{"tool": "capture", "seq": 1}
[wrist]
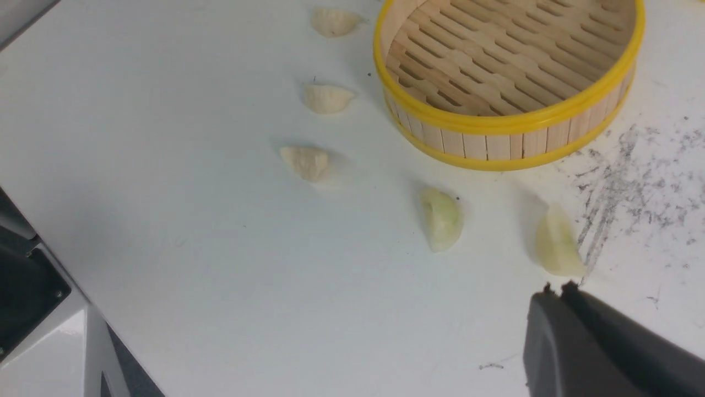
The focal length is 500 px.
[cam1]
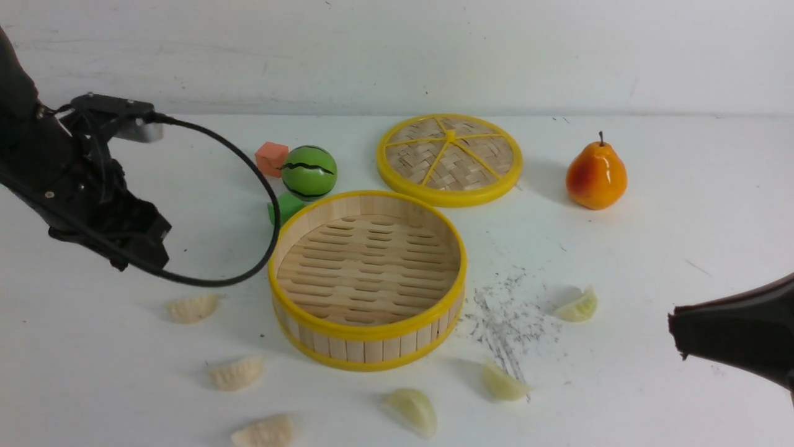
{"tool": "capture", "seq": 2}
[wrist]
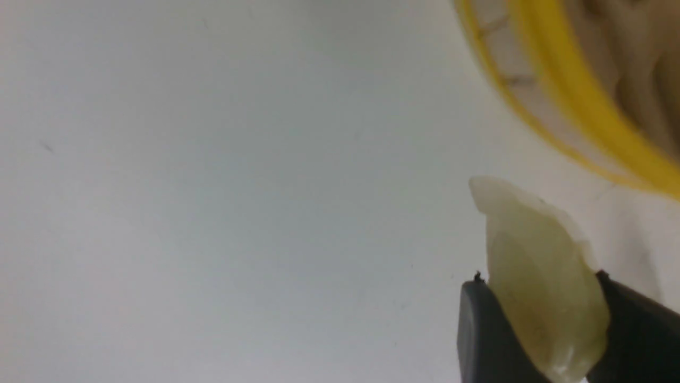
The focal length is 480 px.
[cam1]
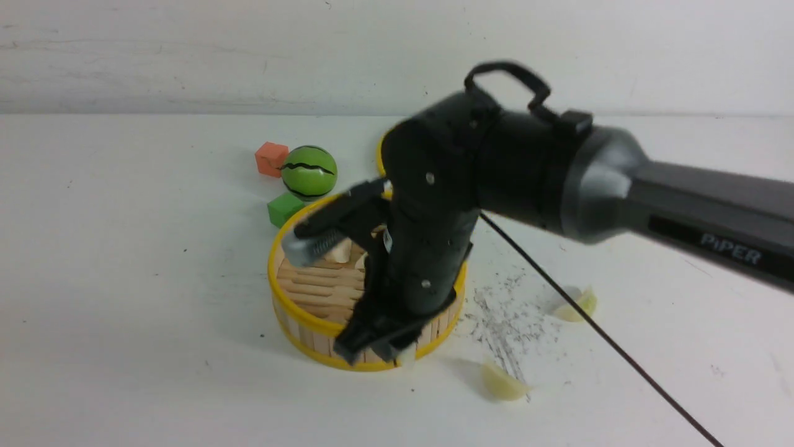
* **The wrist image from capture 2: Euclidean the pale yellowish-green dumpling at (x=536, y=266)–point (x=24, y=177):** 209 mm
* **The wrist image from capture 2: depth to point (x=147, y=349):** 229 mm
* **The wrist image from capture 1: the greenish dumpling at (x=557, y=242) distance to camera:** 365 mm
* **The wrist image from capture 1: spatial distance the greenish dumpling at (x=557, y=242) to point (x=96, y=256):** 438 mm
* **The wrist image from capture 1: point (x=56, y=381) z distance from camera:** 484 mm
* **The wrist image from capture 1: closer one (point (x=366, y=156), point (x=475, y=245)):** point (x=475, y=245)
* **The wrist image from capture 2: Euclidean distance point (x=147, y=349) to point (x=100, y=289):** 36 mm
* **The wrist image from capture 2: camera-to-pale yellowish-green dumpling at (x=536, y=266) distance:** 107 mm
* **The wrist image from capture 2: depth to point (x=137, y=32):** 191 mm
